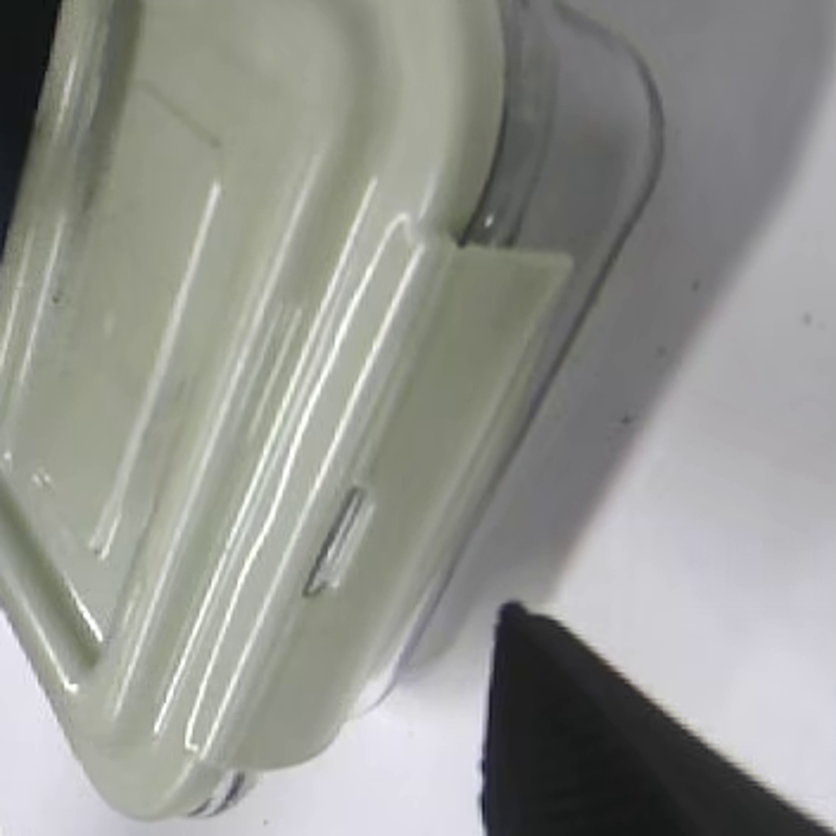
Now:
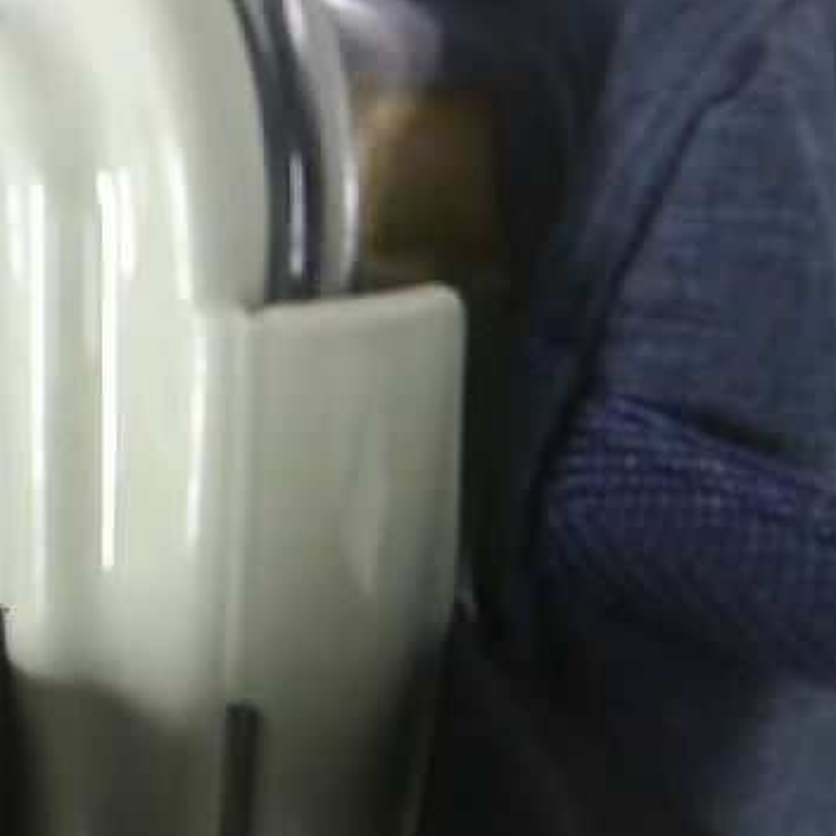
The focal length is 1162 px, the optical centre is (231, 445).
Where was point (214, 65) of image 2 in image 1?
out of view
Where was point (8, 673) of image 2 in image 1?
on the gripper
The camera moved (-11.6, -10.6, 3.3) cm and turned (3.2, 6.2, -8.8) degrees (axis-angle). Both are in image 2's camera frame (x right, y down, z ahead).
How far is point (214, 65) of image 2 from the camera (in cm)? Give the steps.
Same point in image 1: out of view, so can't triangulate
Depth by eye ≈ 8.5 cm
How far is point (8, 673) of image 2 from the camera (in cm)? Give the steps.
Same point in image 1: it moves with the camera, so can't triangulate
Depth by eye ≈ 10.5 cm
